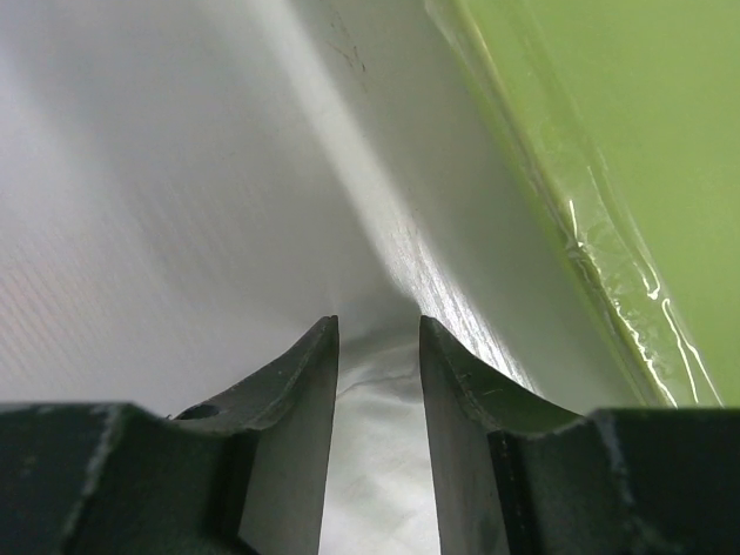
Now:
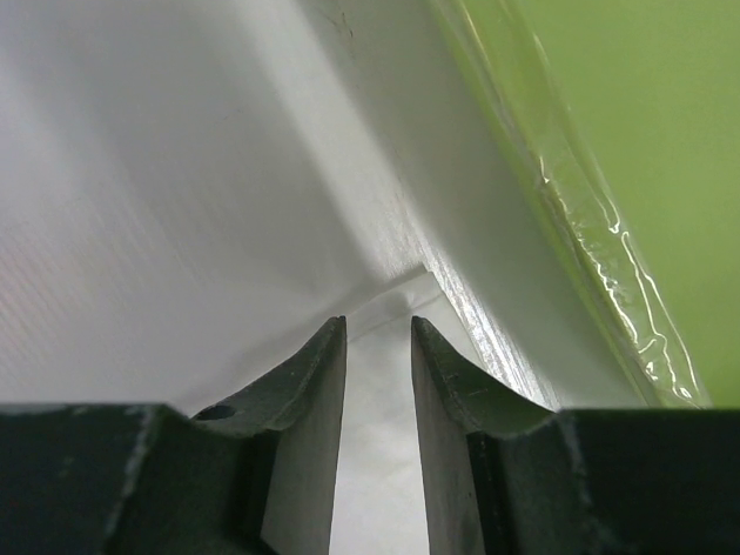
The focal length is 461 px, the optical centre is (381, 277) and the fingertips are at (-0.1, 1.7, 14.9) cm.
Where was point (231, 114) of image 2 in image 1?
[239, 148]
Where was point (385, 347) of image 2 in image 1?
[389, 394]
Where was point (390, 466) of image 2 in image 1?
[397, 518]
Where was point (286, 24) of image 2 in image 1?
[296, 56]
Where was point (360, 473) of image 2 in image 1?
[364, 525]
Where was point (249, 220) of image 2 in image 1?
[254, 259]
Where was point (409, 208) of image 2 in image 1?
[422, 246]
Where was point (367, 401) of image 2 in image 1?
[369, 450]
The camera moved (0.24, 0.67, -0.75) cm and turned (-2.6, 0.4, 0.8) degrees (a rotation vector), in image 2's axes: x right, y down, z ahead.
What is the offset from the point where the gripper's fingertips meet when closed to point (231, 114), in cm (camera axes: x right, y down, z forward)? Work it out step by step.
In image 1: (239, 148)
Lens distortion: small
Without the rotation = (239, 148) rotated by (2.6, -0.4, -0.8) degrees = (232, 127)
Disparity in y = 127 − 114 = 13 px
Pixels from centre = 127 − 277 = -150 px
Depth = (focal length × move down − pixels from centre × move ahead) / disparity = (461 × 0.67 − (-150) × (-0.75)) / 13 = (308.87 − 112.5) / 13 = 196.37 / 13 = 15.1 cm
Right of the camera = (x − centre x) × depth / focal length = (231 − 381) × 15.1 / 461 = -4.9 cm
Down from the camera = (y − centre y) × depth / focal length = (114 − 277) × 15.1 / 461 = -5.3 cm
Offset = (right, down, depth) − fingertips = (-4.9, -5.3, 15.1) − (-0.1, 1.7, 14.9) = (-4.8, -7.0, 0.2) cm
Between the fingers? no
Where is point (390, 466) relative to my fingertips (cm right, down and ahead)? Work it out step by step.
In image 1: (397, 518)
Lens distortion: small
Without the rotation = (397, 518) rotated by (2.6, -0.4, -0.8) degrees = (397, 492)
Disparity in y = 492 − 466 = 26 px
Pixels from centre = 492 − 277 = 215 px
Depth = (focal length × move down − pixels from centre × move ahead) / disparity = (461 × 0.67 − 215 × (-0.75)) / 26 = (308.87 − (-161.25)) / 26 = 470.12 / 26 = 18.1 cm
Right of the camera = (x − centre x) × depth / focal length = (390 − 381) × 18.1 / 461 = 0.4 cm
Down from the camera = (y − centre y) × depth / focal length = (466 − 277) × 18.1 / 461 = 7.4 cm
Offset = (right, down, depth) − fingertips = (0.4, 7.4, 18.1) − (-0.1, 1.7, 14.9) = (0.5, 5.7, 3.2) cm
Between the fingers? no
